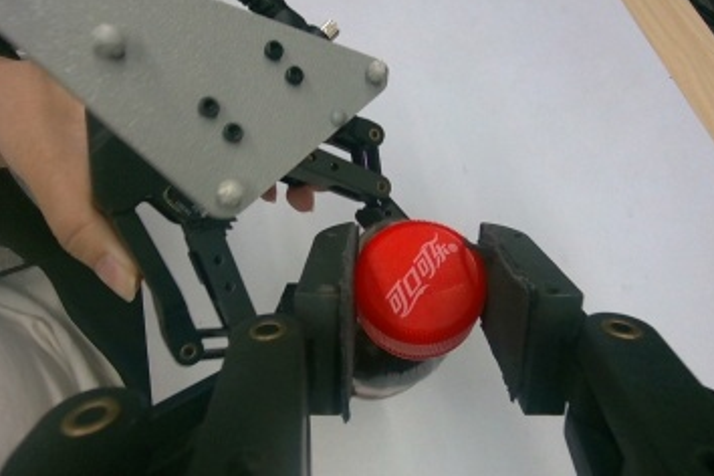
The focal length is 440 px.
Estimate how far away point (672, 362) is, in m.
0.061
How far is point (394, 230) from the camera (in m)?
0.095
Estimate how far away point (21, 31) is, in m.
0.078
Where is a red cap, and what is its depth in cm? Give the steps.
Pixel: (418, 269)
Edges: (420, 222), (420, 358)
Size in pixels = 358 - 222 = 136 px
True size ≈ 2.8 cm
Distance from the camera = focal length × true size / size in pixels = 440 × 2.8 / 136 = 9.1 cm
